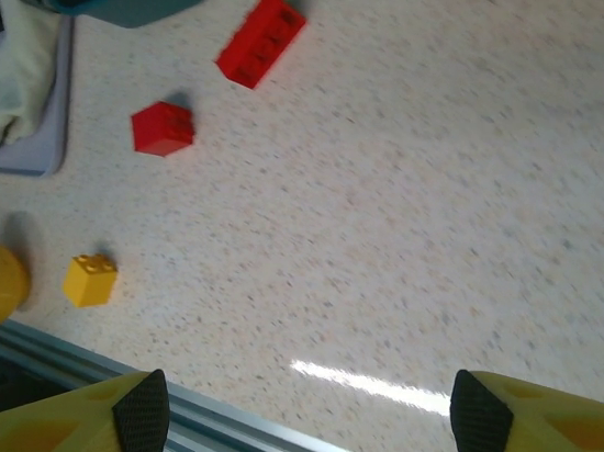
Prompt: With 12 o'clock as straight ahead, which is closer to the direction of the yellow-orange lego located at (92,274) for a viewer in front of the camera looking back at it: 3 o'clock or 9 o'clock?
Response: 3 o'clock.

Prompt: If the red lego located at (270,27) and the yellow-orange lego located at (92,274) exchange spots in this image, where does the yellow-orange lego located at (92,274) sit relative to the red lego located at (270,27), right or left?
Response: Right.

